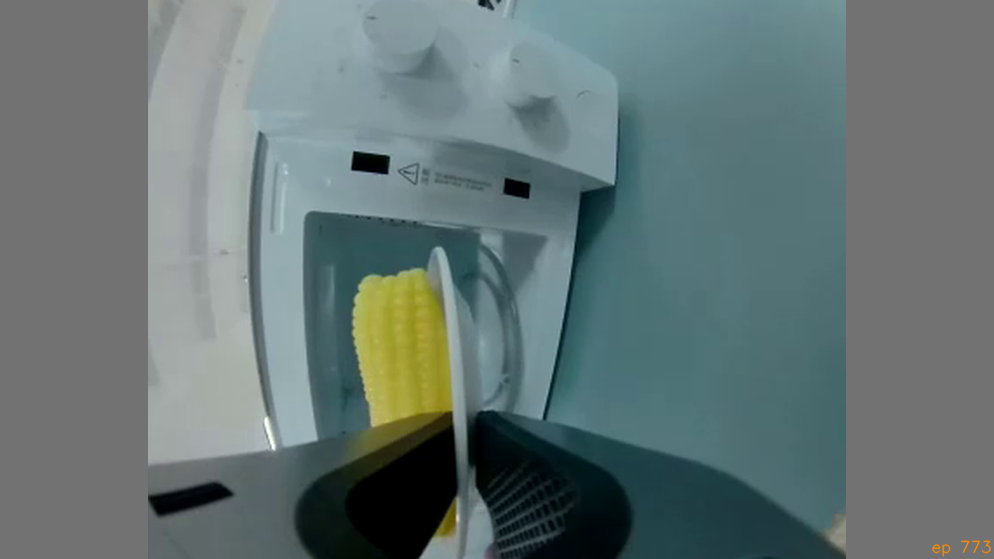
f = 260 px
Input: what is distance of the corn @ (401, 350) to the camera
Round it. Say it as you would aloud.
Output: Ten centimetres
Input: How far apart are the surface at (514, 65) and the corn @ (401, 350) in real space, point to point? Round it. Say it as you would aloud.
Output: Sixteen centimetres
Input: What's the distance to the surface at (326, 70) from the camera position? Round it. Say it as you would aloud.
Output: Ten centimetres
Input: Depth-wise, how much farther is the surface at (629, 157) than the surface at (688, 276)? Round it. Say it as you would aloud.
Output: Four centimetres
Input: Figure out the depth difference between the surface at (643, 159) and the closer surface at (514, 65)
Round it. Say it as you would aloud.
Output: Five centimetres
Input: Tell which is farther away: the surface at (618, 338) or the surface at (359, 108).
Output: The surface at (618, 338)
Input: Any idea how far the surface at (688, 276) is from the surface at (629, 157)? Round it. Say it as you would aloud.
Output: Ten centimetres
